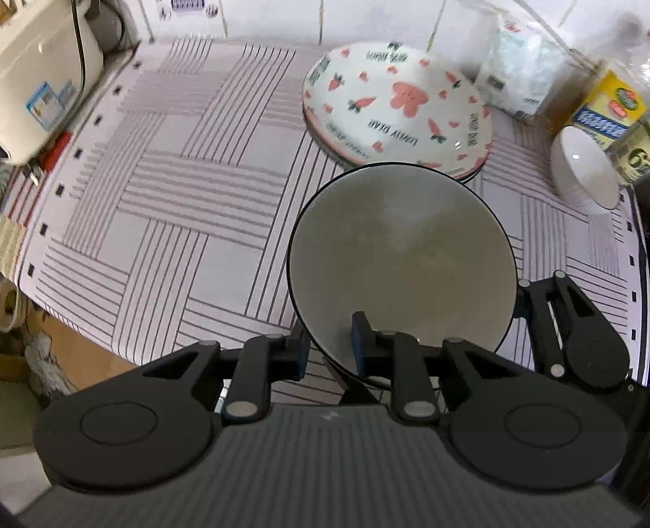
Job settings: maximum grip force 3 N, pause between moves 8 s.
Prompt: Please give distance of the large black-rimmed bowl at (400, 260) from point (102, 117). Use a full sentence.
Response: In the real scene, the large black-rimmed bowl at (400, 260) and point (102, 117) are separated by 43.9 centimetres, point to point.

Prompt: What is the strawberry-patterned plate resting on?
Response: It is resting on top of other plates in a stack.

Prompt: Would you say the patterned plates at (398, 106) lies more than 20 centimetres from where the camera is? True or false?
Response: True.

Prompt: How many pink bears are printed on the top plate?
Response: There is one pink bear printed on it.

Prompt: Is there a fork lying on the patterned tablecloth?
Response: No, there isn't.

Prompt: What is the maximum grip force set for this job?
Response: The maximum grip force is 3 N.

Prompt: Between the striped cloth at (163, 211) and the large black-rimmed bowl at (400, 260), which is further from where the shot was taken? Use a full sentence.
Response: Comparing how far the large black-rimmed bowl at (400, 260) and the striped cloth at (163, 211) are from the camera, the farther is the striped cloth.

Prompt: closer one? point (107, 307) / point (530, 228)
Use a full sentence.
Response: Of point (107, 307) and point (530, 228), nearest the camera position is point (107, 307).

